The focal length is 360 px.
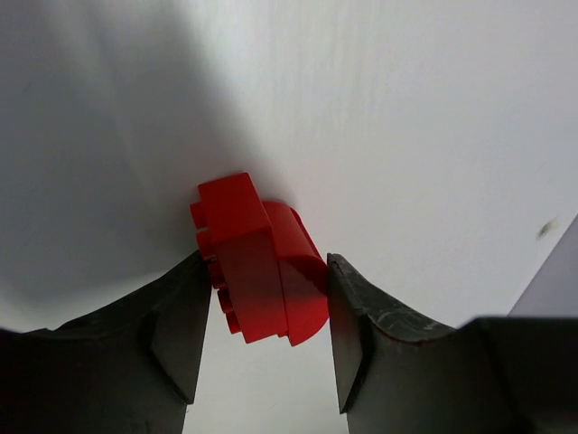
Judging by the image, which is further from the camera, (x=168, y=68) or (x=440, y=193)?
(x=440, y=193)

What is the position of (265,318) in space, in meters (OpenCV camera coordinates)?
(-0.007, 0.040, 0.146)

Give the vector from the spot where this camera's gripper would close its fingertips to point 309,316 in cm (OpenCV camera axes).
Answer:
(1.7, 2.4, 0.3)

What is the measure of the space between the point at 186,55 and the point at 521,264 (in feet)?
1.303

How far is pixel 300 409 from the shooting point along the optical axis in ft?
1.032

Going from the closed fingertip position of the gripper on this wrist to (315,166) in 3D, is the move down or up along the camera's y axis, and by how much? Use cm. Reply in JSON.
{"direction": "up", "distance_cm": 3.9}

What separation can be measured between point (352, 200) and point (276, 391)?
171 mm

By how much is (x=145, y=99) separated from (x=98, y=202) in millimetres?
38

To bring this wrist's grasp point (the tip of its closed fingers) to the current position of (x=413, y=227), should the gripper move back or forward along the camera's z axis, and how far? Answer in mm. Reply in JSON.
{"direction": "forward", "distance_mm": 68}

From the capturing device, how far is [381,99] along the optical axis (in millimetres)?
145

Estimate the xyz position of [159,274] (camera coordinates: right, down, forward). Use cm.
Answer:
(-5.0, 2.2, 14.5)

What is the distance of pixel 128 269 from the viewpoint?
5.37 inches

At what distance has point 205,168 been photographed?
12.6cm

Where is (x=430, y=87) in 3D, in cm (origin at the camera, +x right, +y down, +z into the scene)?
(6.5, -5.8, 15.4)

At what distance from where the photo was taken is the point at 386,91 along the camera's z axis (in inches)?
5.67

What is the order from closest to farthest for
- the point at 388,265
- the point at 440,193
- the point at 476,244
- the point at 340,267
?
the point at 340,267 < the point at 440,193 < the point at 388,265 < the point at 476,244

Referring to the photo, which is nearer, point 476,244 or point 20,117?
point 20,117

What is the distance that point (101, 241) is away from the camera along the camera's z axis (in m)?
0.124

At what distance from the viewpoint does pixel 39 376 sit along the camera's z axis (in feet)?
0.149

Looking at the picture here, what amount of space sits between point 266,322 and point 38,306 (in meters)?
0.085

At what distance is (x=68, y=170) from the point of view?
0.343ft

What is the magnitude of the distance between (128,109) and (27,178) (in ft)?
0.115

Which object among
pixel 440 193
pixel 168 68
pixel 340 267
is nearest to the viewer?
pixel 168 68

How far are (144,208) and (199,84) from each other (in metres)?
0.047

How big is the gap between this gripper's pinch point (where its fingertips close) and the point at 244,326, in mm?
29

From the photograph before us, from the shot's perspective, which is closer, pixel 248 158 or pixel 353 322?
pixel 353 322

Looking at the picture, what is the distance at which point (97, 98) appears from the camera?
3.81 inches
